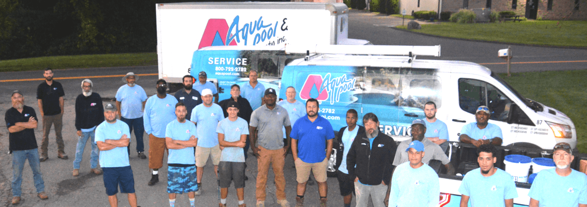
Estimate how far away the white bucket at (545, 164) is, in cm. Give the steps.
Opposite edges: (531, 166), (555, 165)
Physical span ~ 30.5 cm
Span in pixels = sqrt((555 - 531)**2 + (166 - 165)**2) = 24 px
Focal length ~ 460 px
Depth = focal length * physical span / span in pixels = 460 * 30.5 / 24 = 584.6 cm
